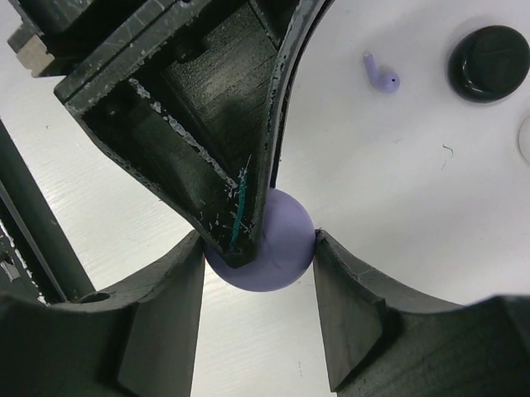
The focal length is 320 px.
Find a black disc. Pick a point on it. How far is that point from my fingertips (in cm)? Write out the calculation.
Where the fingertips would meet: pixel (261, 236), depth ≈ 14.9 cm
Black disc: pixel (490, 61), depth ≈ 20.9 cm
Ahead = object depth - fingertip depth = 20.9 - 14.9 = 6.0 cm
Right of the fingertips ≈ 14.9 cm
Down from the fingertips ≈ -10.7 cm
Total distance = √(ahead² + right² + down²) = √(6.0² + 14.9² + (-10.7)²) = 19.3 cm
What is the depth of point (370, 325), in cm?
7.6
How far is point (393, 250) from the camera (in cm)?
25.0
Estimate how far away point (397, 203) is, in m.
0.245
